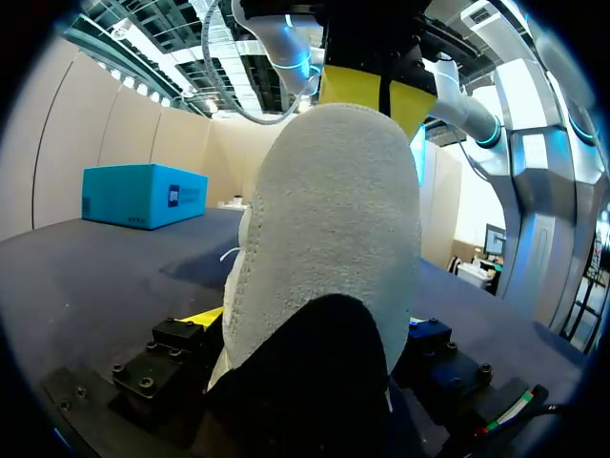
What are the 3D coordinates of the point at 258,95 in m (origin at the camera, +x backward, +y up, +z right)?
(-4.116, 3.447, -1.120)

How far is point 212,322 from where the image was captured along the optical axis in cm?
7.9

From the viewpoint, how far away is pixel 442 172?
84.54 inches

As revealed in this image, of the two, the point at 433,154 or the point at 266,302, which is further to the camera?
the point at 433,154

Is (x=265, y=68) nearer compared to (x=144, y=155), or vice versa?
(x=144, y=155)

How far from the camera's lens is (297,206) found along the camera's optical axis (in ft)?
0.158

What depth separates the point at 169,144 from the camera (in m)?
1.898

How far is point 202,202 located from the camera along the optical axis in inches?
25.59

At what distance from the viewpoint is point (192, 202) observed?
21.86 inches

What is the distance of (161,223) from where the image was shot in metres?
0.382

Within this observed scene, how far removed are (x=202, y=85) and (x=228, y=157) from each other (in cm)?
363.4

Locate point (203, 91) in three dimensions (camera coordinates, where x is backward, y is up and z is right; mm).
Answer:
(-3764, 3671, -2578)

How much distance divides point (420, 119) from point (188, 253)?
0.307 m

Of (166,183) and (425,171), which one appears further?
(425,171)

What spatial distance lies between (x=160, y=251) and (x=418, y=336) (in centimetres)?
31.8

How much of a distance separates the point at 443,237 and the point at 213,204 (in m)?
3.124

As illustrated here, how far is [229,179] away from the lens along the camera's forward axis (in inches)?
90.81

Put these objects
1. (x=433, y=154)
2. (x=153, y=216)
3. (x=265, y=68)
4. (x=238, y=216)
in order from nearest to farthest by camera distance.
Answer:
(x=153, y=216) < (x=238, y=216) < (x=433, y=154) < (x=265, y=68)

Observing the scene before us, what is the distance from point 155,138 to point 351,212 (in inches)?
106.19

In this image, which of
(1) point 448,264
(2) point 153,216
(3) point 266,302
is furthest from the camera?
(1) point 448,264

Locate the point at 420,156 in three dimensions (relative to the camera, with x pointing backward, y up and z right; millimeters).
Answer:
(-1655, 770, 1166)

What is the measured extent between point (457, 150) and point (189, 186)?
12.318 ft

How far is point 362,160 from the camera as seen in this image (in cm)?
4.7
